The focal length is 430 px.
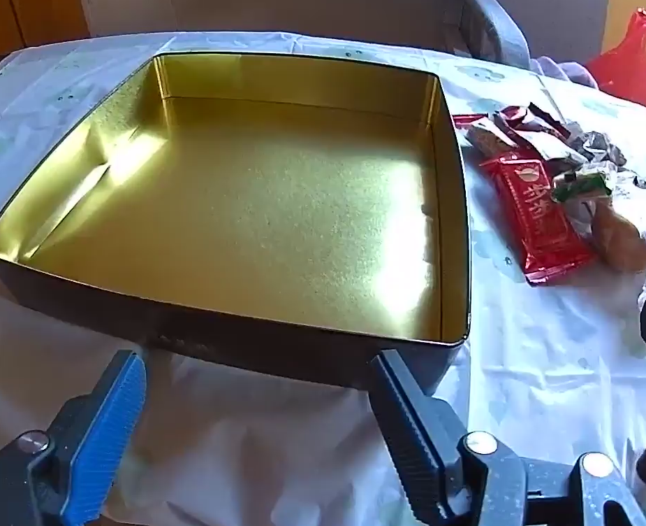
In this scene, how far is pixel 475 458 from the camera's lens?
0.246ft

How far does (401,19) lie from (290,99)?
1.138 meters

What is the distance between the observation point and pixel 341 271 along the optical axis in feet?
0.880

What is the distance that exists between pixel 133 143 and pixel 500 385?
350 millimetres

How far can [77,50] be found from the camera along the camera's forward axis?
1.775 ft

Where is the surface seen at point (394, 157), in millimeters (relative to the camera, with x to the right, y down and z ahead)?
(61, -87, 349)

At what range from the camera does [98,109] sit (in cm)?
30.2

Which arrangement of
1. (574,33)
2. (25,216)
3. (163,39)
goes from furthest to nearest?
(574,33)
(163,39)
(25,216)

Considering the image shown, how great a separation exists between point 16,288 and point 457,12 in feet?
4.762

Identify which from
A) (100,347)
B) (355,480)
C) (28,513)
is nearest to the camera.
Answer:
(28,513)

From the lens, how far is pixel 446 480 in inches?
2.84

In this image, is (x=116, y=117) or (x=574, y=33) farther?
(x=574, y=33)

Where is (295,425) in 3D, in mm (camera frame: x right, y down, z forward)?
(-12, 81, 203)

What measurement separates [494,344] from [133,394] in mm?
205

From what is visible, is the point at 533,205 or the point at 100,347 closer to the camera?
the point at 100,347

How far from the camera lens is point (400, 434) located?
3.60 inches

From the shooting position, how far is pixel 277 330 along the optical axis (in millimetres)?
183

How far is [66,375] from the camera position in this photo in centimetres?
21.0

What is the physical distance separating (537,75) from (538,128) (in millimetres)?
219

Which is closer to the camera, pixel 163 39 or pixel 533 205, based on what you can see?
pixel 533 205

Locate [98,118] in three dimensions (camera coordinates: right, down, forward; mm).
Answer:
(-183, -120, 306)

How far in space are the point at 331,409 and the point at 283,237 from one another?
0.400ft

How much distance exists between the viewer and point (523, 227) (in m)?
0.290
